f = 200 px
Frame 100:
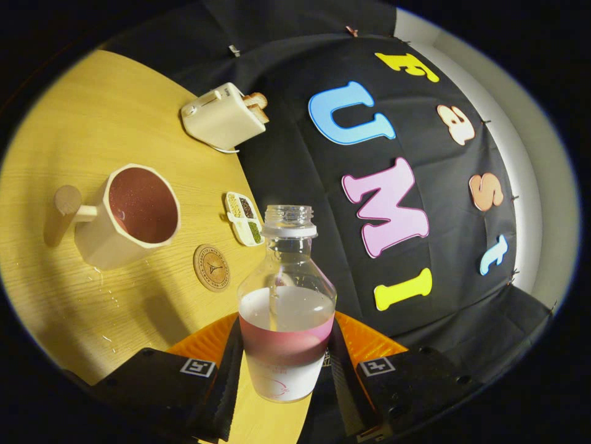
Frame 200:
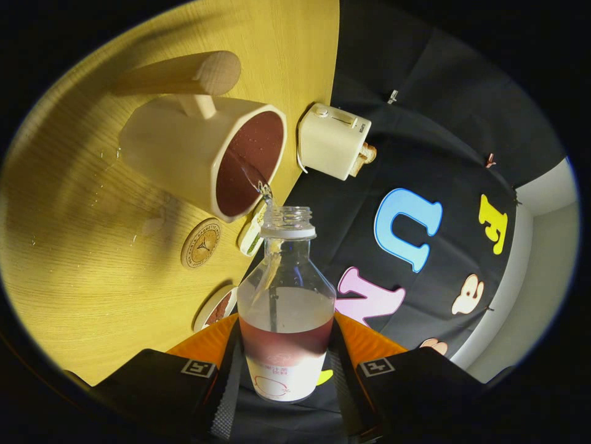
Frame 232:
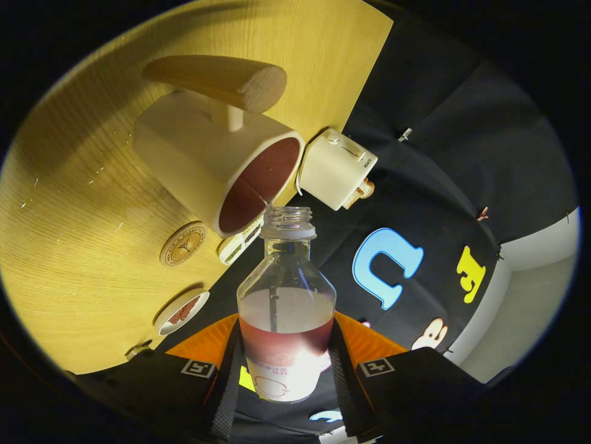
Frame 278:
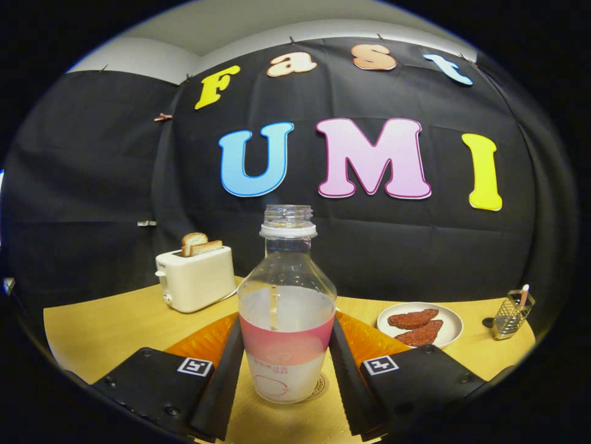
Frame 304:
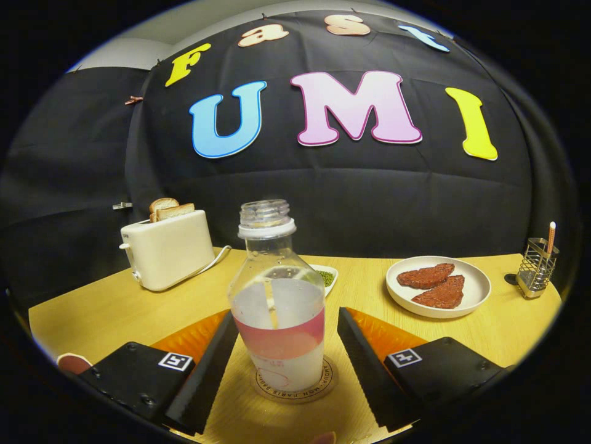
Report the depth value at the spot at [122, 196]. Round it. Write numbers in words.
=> seventy-three centimetres
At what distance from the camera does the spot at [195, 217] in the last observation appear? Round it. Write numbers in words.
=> forty-four centimetres
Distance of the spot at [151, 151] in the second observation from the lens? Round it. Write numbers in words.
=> eight centimetres
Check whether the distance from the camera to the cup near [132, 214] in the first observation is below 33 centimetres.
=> yes
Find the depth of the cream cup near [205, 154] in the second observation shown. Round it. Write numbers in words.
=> seven centimetres
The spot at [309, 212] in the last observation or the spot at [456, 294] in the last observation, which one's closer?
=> the spot at [456, 294] in the last observation
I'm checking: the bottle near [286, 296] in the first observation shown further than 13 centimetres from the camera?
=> no
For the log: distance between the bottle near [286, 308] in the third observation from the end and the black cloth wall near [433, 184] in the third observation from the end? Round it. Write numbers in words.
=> one hundred fourteen centimetres
